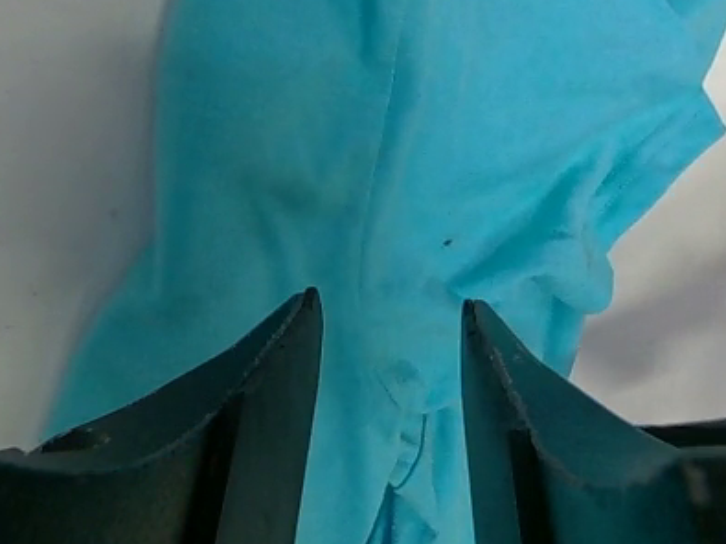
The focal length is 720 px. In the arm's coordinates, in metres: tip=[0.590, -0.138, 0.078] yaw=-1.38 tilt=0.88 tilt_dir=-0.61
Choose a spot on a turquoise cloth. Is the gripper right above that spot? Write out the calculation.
Turquoise cloth: at (447, 19)
Going straight down, the gripper lands at: (268, 247)
Offset right in the picture ~ 0.057 m
Offset up in the picture ~ 0.055 m
Picture right, in the arm's axes = (cos(yaw), sin(yaw)) = (cos(-1.38), sin(-1.38)) = (0.190, -0.982)
Picture up, in the arm's axes = (-sin(yaw), cos(yaw)) = (0.982, 0.190)
Move = offset right * picture right + offset up * picture up = 0.057 * (0.190, -0.982) + 0.055 * (0.982, 0.190) = (0.065, -0.046) m
New position = tip + move = (0.590, -0.138) + (0.065, -0.046) = (0.655, -0.184) m
Length of the move = sqrt(0.065**2 + (-0.046)**2) = 0.080 m
Lined up (within 0.02 m)? 0.080 >= 0.02, so no
